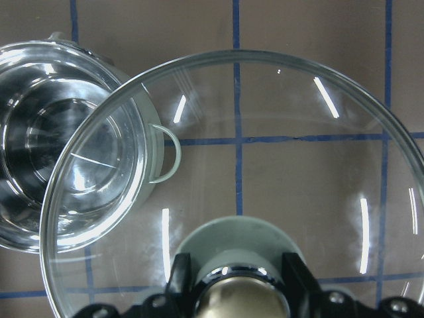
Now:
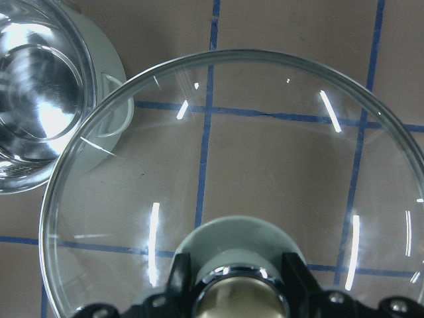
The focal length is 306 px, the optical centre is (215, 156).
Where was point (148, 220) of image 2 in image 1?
hidden
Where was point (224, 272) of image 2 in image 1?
moved
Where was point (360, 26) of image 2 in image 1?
[372, 47]
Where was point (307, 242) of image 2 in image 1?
[346, 256]
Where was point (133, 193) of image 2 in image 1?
[174, 228]
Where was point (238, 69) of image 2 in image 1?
[263, 99]
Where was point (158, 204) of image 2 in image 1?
hidden
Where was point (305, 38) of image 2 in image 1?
[323, 63]
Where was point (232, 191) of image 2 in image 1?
[269, 215]
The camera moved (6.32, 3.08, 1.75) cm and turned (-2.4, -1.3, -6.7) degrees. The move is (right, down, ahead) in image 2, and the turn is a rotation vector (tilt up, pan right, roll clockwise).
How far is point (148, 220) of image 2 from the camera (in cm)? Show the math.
Same point in image 1: hidden, so can't triangulate
Depth ~ 49.6 cm
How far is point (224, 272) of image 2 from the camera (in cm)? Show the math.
Same point in image 1: it moved, so can't triangulate
Depth ~ 12.9 cm
